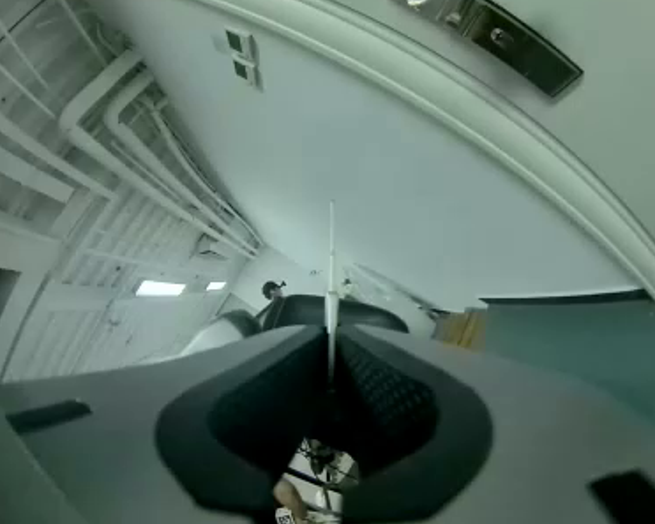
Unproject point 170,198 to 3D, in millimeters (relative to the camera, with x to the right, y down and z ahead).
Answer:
(-1291, -470, 1956)

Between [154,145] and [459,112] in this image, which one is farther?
[154,145]

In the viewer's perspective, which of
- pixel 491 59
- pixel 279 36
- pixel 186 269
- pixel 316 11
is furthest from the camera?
pixel 186 269

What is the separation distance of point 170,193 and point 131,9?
1497 mm

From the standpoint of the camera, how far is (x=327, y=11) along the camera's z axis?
1.148 ft

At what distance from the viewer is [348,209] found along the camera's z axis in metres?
1.281

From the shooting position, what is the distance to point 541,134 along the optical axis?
1.219 feet

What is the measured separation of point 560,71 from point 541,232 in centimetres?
50.3

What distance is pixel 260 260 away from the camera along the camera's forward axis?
508.5 cm

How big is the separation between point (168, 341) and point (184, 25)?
14.842ft

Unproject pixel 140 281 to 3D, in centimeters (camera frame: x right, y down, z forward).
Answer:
(-188.6, 27.2, 244.6)

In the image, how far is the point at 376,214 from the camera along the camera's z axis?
3.803ft

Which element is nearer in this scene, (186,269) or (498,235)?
(498,235)

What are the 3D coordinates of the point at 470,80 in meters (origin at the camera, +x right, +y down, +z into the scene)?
(0.253, -0.304, 0.354)

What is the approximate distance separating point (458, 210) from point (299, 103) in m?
0.592

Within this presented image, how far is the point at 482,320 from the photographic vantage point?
1738 mm

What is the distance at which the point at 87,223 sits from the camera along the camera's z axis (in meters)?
1.464

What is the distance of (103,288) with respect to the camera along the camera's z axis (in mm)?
2257

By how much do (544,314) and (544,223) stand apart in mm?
712

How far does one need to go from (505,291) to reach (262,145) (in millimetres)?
1383

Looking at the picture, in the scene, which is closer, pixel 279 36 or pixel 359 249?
pixel 279 36

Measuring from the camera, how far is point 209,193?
2.390 metres

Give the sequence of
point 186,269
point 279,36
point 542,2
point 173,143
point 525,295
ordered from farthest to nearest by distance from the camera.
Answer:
point 186,269 > point 173,143 > point 525,295 > point 279,36 > point 542,2
